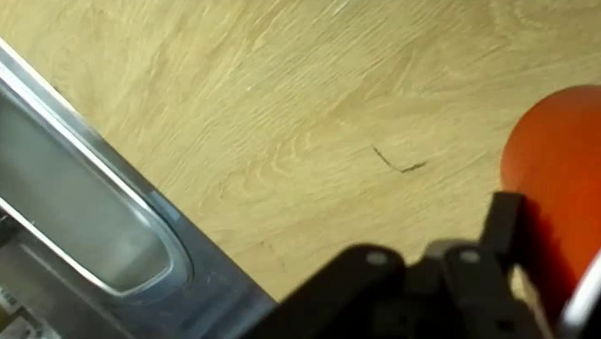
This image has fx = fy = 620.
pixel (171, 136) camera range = 55.3 cm.
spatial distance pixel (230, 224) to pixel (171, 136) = 10.4 cm.
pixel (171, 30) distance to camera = 45.5 cm.
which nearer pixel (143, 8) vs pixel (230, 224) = Pixel (143, 8).
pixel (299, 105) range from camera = 43.1 cm.
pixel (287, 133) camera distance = 46.0 cm.
